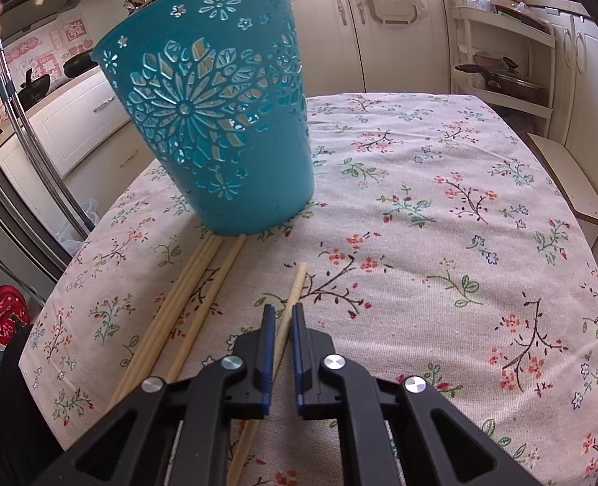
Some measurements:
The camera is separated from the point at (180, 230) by 8.0 inches.
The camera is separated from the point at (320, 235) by 6.5 inches.
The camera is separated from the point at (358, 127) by 10.3 inches.
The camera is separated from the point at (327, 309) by 5.1 inches.
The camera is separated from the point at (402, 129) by 9.5 inches.
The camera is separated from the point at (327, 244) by 6.2 inches.
